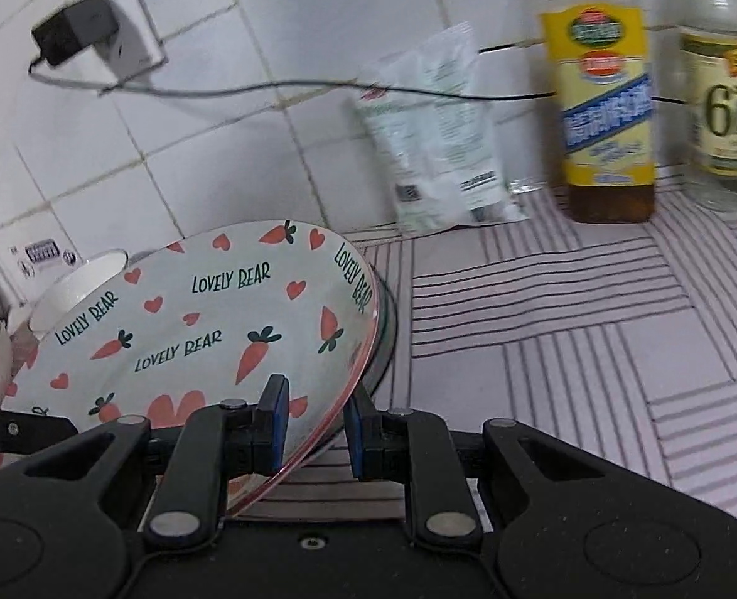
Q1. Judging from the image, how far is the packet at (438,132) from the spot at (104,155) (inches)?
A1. 12.6 in

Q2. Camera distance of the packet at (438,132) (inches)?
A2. 12.5 in

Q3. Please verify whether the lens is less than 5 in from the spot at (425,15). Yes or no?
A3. no

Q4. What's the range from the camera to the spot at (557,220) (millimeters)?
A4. 345 mm

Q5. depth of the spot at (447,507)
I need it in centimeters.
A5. 6.3 cm

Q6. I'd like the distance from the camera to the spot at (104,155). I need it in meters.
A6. 0.392 m

